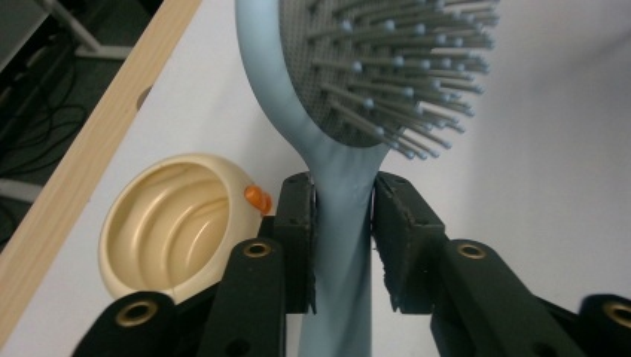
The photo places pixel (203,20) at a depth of 43.5 cm.
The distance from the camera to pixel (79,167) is 38.7 cm.
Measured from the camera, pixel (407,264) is 7.7 cm away.
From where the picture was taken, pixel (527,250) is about 23.4 cm away.
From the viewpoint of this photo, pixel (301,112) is 8.3 cm away.
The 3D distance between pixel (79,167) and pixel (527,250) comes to 47.0 cm.
